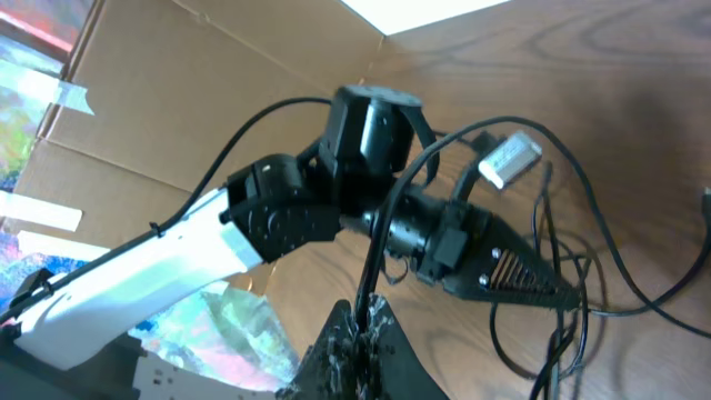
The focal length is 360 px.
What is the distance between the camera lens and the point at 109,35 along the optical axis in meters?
0.764

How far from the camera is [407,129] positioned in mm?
271

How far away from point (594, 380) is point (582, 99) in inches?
12.97

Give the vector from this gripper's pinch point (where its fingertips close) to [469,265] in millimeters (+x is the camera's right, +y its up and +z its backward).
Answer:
(83, -12, -159)

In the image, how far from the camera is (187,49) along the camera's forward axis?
0.835 m

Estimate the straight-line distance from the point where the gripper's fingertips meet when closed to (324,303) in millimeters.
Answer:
697

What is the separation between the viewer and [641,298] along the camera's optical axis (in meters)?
0.333

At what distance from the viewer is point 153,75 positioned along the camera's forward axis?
2.680 feet

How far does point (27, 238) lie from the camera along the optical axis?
0.797 meters

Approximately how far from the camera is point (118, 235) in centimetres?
87.1

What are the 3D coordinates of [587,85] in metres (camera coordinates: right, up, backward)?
(0.303, 0.147, -0.462)

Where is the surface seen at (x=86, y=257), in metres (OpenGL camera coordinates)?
(-0.635, -0.140, -0.851)

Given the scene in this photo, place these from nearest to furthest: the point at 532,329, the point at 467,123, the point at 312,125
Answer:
the point at 532,329, the point at 467,123, the point at 312,125

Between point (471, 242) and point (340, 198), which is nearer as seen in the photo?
point (471, 242)

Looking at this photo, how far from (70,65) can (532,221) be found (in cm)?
92.3

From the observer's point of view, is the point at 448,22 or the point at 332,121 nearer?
the point at 332,121

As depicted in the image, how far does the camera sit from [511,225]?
1.558 feet

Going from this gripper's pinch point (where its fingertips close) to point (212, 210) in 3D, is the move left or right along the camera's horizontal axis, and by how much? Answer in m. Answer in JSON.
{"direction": "left", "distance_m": 0.105}

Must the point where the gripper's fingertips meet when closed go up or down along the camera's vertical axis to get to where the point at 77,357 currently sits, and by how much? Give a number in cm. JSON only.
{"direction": "down", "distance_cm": 8.2}

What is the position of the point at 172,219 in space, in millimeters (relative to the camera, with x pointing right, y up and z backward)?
(-142, -17, -283)

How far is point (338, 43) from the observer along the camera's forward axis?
98.5 centimetres

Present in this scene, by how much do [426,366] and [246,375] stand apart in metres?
0.787

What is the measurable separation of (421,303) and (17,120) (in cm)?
87.5

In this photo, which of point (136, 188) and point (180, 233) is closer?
point (180, 233)

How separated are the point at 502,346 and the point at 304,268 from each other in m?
0.553

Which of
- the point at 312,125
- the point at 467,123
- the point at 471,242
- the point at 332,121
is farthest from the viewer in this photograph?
the point at 312,125

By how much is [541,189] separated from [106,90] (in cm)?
87.8
